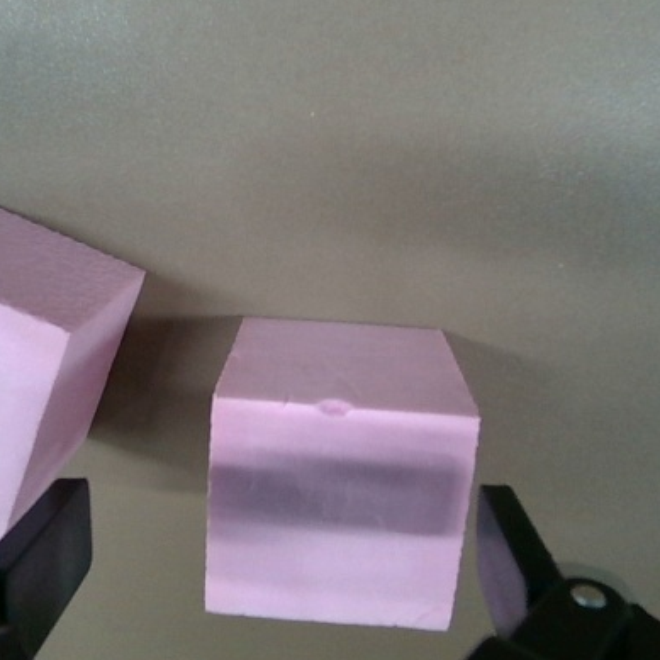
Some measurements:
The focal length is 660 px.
Quick one: is the small matte purple foam cube near <345, 423> under 0.029 meters wide? (yes/no)
=> no
